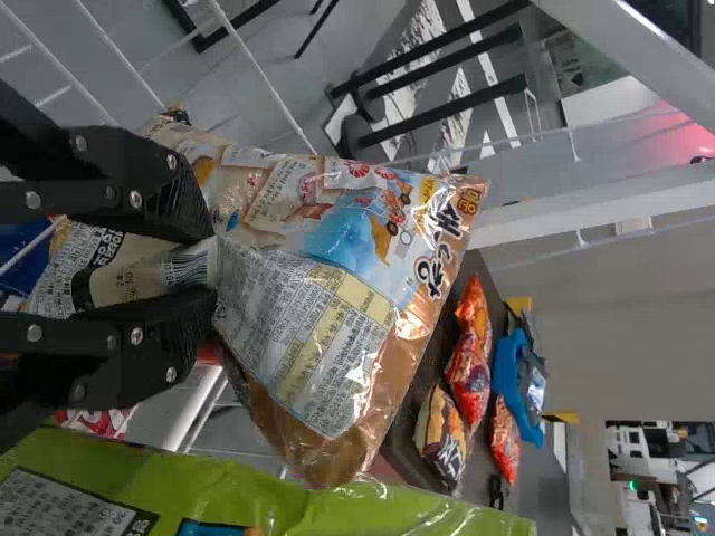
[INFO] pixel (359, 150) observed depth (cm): 233.4
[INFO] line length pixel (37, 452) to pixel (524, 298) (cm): 162.9
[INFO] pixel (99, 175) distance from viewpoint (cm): 11.5
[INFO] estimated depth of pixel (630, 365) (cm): 163.4
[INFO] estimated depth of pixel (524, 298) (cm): 161.9
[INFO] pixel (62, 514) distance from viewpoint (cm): 13.3
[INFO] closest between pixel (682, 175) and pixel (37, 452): pixel (37, 452)
